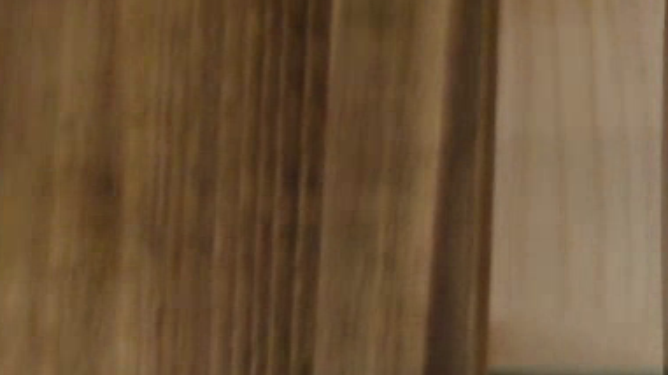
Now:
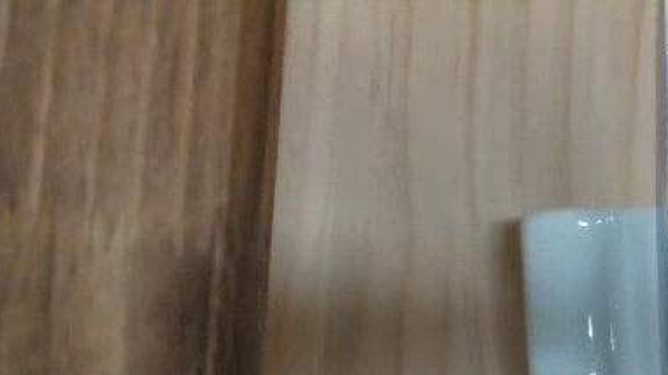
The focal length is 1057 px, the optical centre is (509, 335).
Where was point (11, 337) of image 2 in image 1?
out of view
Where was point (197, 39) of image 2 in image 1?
out of view
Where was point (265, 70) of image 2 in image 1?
out of view
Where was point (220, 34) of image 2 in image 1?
out of view
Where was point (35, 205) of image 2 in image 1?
out of view
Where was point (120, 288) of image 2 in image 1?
out of view
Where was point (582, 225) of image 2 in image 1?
out of view
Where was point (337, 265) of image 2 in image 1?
out of view
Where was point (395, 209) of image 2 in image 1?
out of view
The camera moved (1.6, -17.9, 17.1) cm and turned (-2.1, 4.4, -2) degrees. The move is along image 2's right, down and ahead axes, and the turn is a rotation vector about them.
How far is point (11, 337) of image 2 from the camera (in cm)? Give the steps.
In image 1: out of view, so can't triangulate
Depth by eye ≈ 14.9 cm
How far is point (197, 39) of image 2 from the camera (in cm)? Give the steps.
In image 1: out of view, so can't triangulate
Depth by eye ≈ 15.0 cm
